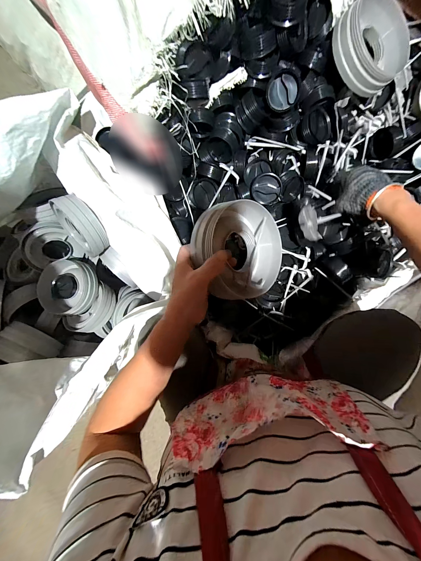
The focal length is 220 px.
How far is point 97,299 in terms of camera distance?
0.644m

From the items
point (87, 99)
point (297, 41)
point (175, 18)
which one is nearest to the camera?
point (175, 18)

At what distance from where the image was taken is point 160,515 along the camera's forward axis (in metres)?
0.175

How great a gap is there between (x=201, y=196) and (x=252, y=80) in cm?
25.8

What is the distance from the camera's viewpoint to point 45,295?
631 millimetres

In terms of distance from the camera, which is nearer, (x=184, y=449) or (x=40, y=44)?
(x=184, y=449)

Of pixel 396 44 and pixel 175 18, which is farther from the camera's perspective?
pixel 396 44

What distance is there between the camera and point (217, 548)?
14.7cm

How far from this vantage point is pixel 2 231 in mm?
757

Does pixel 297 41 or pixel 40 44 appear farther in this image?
pixel 40 44

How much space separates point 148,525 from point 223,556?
0.067 metres

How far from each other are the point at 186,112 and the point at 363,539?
62.0 cm

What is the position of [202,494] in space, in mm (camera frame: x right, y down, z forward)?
(-7, 176, 178)

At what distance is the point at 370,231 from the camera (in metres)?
0.507

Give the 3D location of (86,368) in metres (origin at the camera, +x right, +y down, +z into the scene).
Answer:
(-0.238, 0.169, 0.415)

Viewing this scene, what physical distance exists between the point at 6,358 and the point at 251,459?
695 millimetres

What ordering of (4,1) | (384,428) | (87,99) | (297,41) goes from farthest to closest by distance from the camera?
1. (4,1)
2. (87,99)
3. (297,41)
4. (384,428)

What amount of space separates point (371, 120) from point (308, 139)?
210 millimetres

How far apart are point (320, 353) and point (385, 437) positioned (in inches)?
11.30

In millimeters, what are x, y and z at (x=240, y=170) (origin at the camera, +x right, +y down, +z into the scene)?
(75, -271, 535)

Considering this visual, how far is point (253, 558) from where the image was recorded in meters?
0.143

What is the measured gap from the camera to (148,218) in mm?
487

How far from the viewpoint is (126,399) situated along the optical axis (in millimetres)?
297
